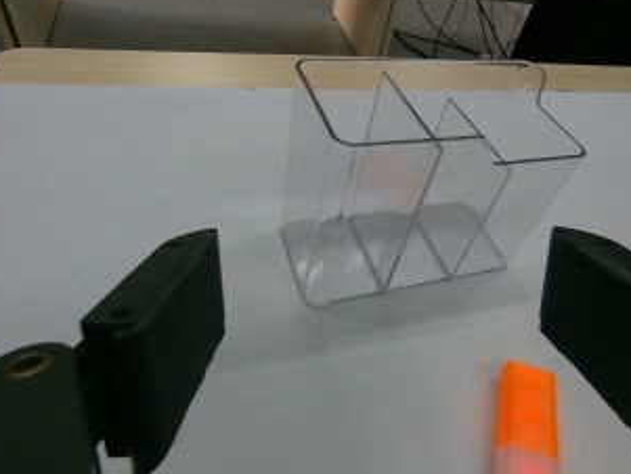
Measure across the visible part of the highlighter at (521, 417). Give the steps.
Real size ≈ 2.7 cm
Opposite edges: (493, 417), (556, 417)
Size in the image = 556 - 493 = 63 px
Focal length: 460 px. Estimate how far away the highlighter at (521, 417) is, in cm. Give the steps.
Distance from the camera = focal length * real size / size in the image = 460 * 2.7 / 63 = 19.7 cm
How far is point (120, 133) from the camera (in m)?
0.298
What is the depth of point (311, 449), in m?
0.184
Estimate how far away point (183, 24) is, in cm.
190.1
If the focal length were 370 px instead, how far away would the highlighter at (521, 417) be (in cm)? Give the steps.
Distance from the camera = focal length * real size / size in the image = 370 * 2.7 / 63 = 15.9 cm
